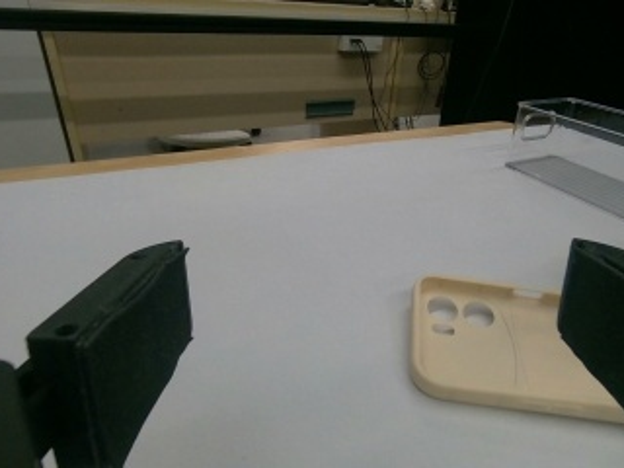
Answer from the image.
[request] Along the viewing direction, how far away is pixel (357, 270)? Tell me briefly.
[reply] 29.3cm.
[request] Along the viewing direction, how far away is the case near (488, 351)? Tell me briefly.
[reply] 22.9cm.
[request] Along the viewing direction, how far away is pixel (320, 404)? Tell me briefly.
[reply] 19.7cm.
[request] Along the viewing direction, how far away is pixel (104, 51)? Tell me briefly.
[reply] 126.0cm.
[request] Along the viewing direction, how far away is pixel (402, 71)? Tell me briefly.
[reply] 168.0cm.
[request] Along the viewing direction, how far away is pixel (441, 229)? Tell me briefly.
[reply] 35.0cm.
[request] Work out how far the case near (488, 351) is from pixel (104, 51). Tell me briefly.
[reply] About 138.7cm apart.
